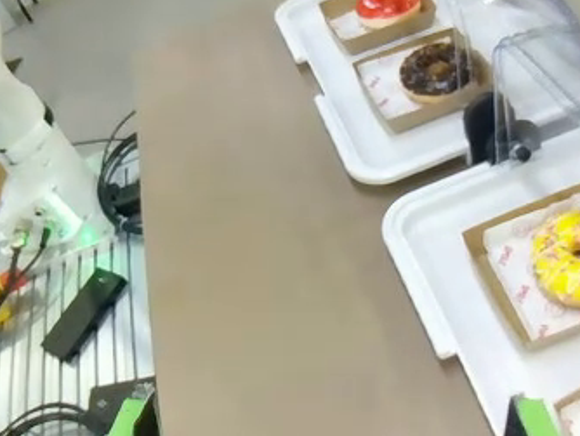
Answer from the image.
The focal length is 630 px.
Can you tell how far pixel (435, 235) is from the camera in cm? 59.4 centimeters
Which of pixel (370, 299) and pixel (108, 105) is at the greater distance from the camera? Pixel (108, 105)
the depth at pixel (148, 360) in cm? 79.7 centimeters
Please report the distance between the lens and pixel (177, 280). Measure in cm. 67.6 centimeters
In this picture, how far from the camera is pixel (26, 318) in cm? 92.8 centimeters
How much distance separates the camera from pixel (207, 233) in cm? 70.7 centimeters
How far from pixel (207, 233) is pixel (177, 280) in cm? 6.6 centimeters
